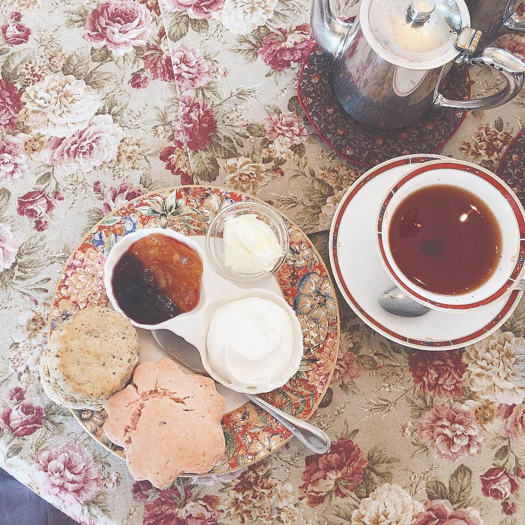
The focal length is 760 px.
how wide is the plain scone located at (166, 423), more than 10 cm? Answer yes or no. no
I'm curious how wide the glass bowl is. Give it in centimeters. I'd estimate 6.1 cm.
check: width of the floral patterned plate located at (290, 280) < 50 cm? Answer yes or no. yes
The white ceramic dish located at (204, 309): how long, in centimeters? Probably 15.8 cm.
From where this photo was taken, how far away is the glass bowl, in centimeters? It's about 56.4 cm away.
